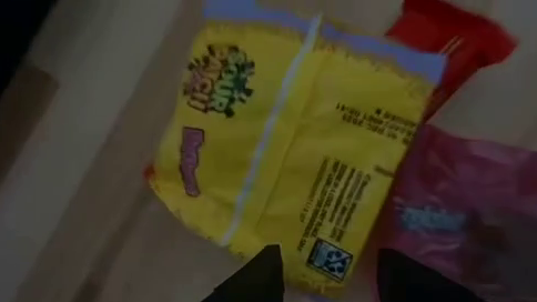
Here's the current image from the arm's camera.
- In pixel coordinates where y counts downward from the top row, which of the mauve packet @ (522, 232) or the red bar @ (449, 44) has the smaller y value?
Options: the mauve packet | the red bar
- the red bar
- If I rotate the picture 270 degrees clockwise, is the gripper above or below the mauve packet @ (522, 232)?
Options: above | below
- below
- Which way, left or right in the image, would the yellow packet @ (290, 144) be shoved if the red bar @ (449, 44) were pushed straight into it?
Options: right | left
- left
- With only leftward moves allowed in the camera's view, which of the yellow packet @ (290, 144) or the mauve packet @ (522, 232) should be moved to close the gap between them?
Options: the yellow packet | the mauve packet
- the mauve packet
